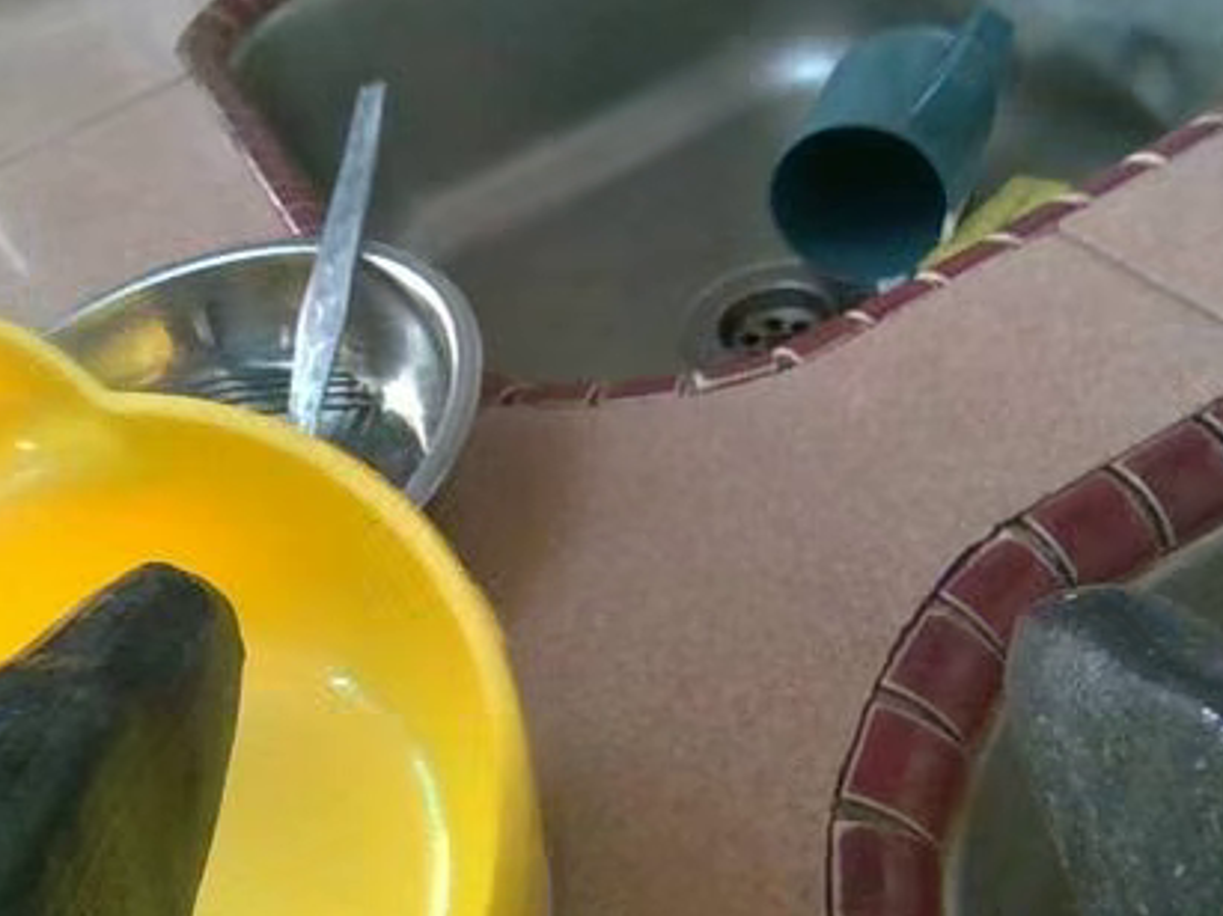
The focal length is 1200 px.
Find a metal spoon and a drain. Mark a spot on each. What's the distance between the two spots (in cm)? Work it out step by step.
Metal spoon: at (325, 301), depth ≈ 27.3 cm
Drain: at (763, 304), depth ≈ 54.1 cm
Offset in the image plane ≈ 15.6 cm
Depth offset = 54.1 − 27.3 = 26.8 cm
Distance = √(offset in the image plane² + depth offset²) = √(15.6² + 26.8²) = 31.0 cm
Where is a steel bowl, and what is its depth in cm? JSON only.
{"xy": [206, 325], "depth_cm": 28.9}
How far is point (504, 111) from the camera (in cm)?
61.1
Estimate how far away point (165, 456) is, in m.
0.164
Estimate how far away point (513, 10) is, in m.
0.587
